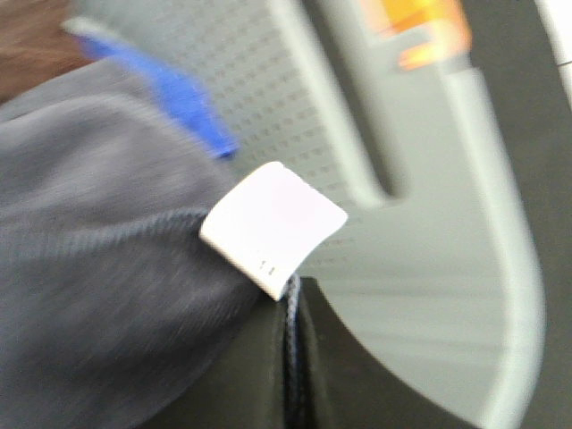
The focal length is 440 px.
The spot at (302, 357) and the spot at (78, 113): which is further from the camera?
That would be the spot at (78, 113).
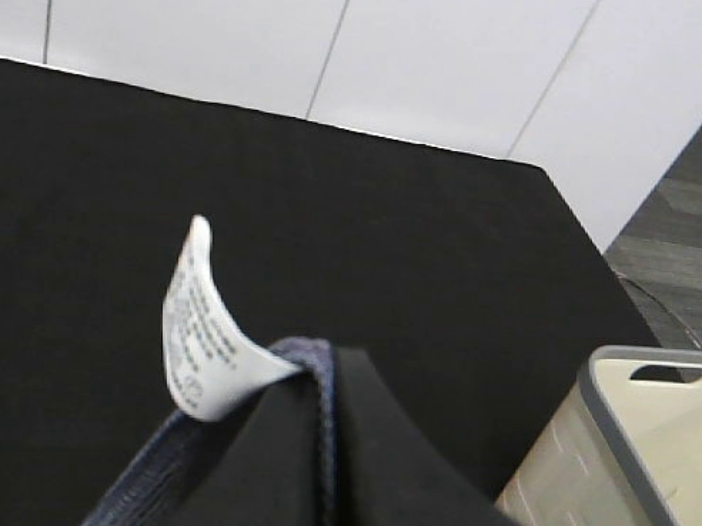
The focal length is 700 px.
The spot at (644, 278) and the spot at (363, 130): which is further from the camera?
That would be the spot at (644, 278).
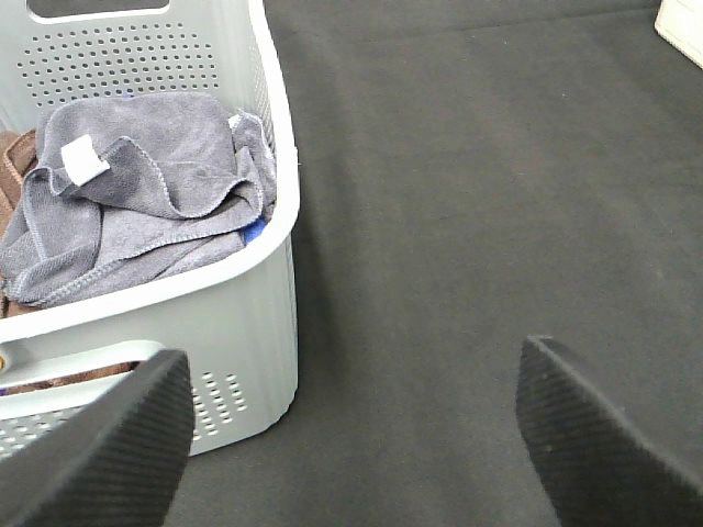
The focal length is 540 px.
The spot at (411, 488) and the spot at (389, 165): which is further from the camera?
That would be the spot at (389, 165).
